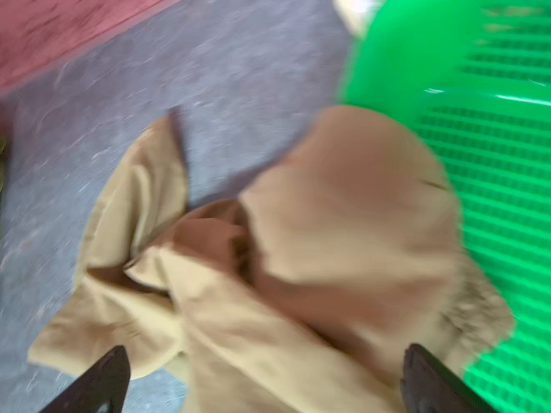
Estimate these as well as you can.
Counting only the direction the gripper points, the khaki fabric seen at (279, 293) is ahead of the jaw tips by 5.9 cm.
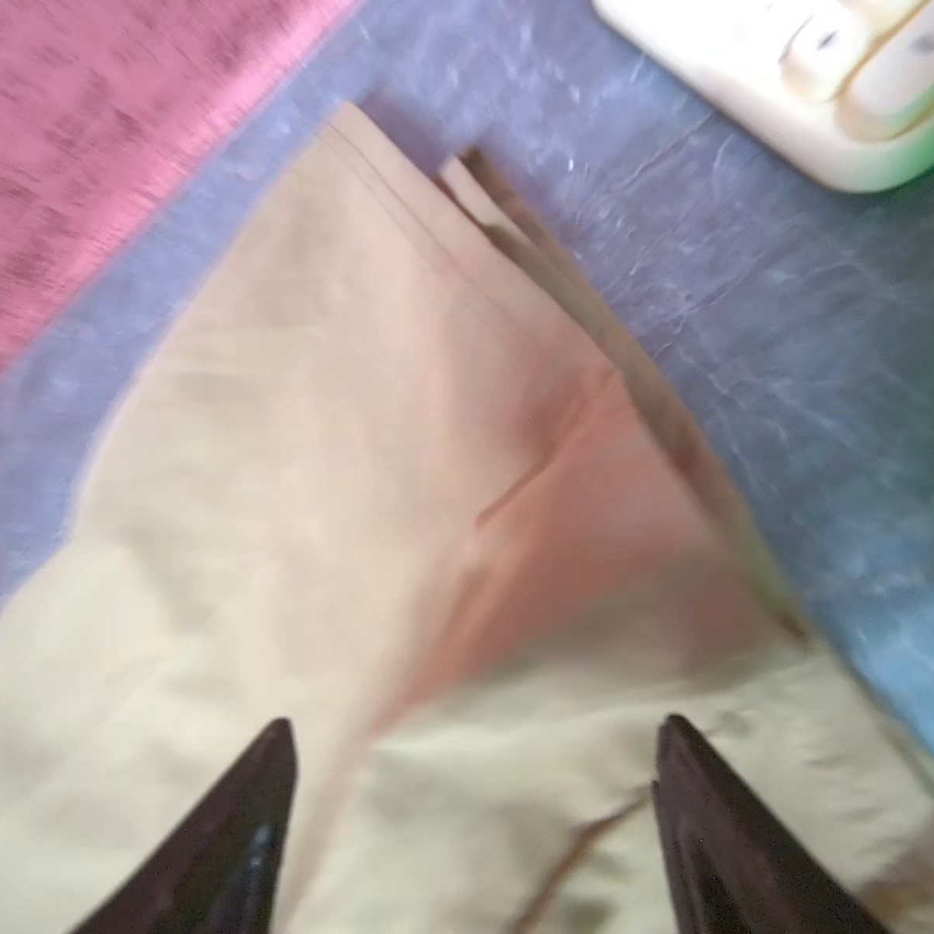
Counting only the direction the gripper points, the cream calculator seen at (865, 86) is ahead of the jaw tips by 9.5 cm.
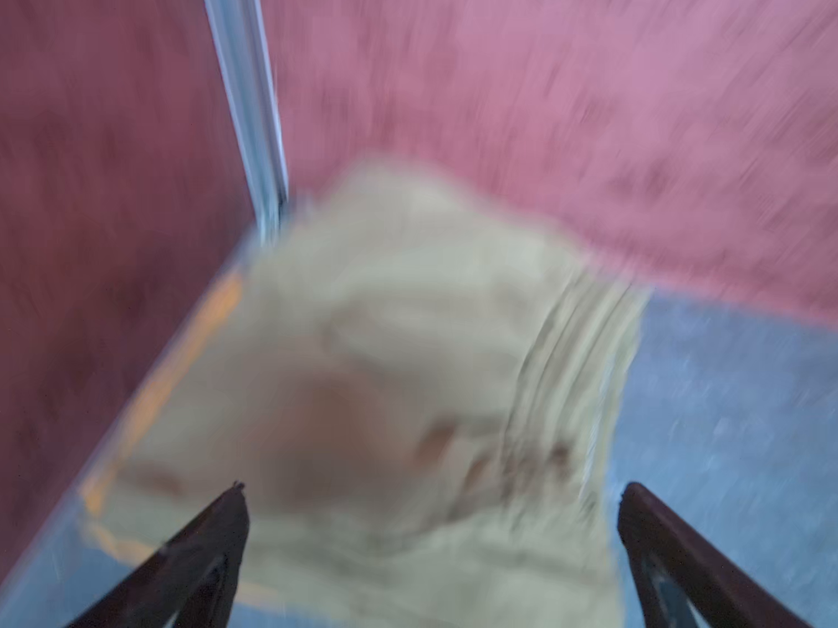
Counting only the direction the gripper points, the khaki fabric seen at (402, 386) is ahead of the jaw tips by 11.9 cm.
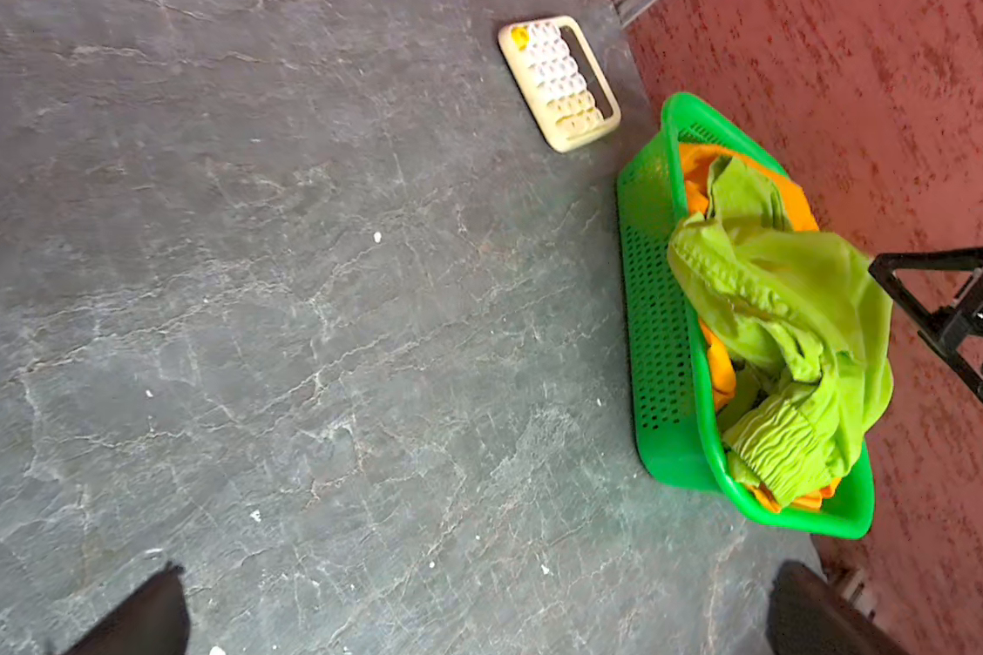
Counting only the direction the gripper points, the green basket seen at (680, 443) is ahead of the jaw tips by 28.8 cm.
